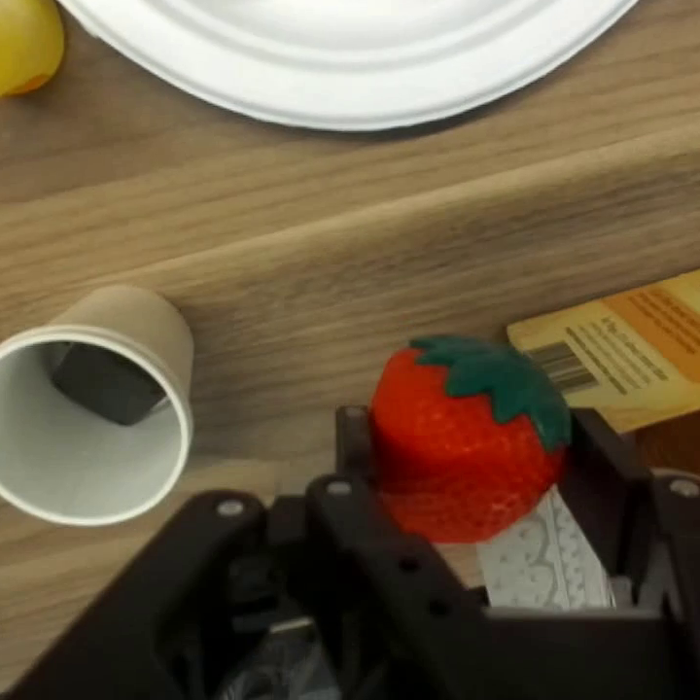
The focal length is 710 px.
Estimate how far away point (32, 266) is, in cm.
24.3
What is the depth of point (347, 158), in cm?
23.2
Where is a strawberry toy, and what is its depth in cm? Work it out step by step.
Position in the image: (468, 406)
Opposite edges: (470, 338), (470, 542)
Apparent span = 542 - 338 = 204 px
True span ≈ 4.5 cm
Depth = focal length × true span / apparent span = 710 × 4.5 / 204 = 15.7 cm
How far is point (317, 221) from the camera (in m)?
0.240
